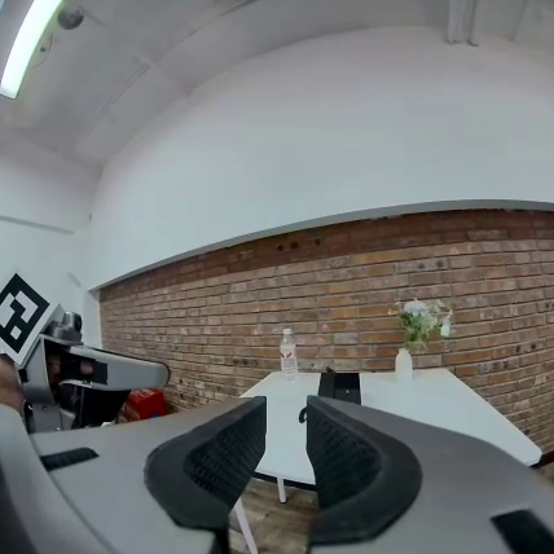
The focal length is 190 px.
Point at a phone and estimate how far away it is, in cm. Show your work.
Position in the image: (338, 387)
Edges: (320, 382), (359, 389)
Apparent span = √((359 - 320)² + (389 - 382)²) = 40 px
Real span ≈ 11.2 cm
Distance from the camera = focal length × real span / apparent span = 190 × 11.2 / 40 = 53.2 cm
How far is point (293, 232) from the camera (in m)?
0.964
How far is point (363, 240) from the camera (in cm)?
83.4
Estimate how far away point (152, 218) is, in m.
1.207
